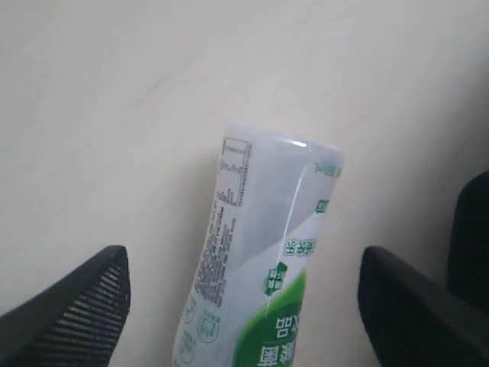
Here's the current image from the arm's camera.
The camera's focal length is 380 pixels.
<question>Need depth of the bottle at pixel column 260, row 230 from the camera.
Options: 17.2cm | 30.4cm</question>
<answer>17.2cm</answer>
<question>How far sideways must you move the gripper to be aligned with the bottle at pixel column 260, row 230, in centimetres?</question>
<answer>0.7cm to the right</answer>
